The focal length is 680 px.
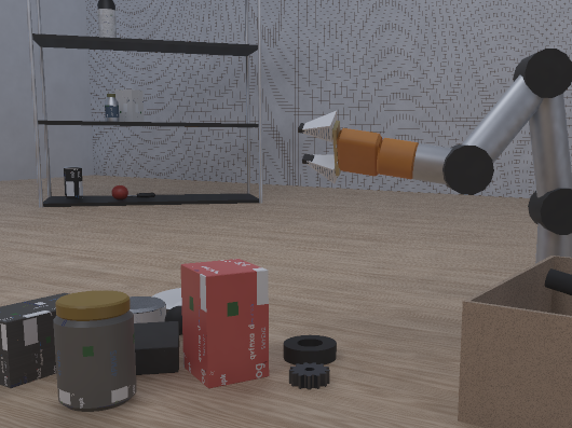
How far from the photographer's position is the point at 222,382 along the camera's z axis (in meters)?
0.741

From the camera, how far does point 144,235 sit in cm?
184.5

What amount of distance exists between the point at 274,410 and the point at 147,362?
18.3cm

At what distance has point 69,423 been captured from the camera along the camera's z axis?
0.654 meters

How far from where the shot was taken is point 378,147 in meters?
0.959

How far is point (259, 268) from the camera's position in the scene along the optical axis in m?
0.758

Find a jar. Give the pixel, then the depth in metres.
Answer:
(94, 350), 0.668 metres

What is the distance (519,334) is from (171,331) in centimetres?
43.4

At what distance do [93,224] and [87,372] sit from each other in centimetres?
144.5

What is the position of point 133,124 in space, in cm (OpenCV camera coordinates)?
(-55.7, -32.7, 256.4)

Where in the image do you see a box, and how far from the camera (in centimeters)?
(225,321), 73.5 centimeters

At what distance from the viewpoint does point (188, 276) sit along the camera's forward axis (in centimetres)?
76.8

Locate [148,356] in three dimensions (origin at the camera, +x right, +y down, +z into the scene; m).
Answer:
(-0.156, 0.162, 0.780)

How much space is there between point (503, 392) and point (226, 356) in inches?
11.73

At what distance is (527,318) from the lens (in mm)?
586

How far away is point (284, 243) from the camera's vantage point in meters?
1.715
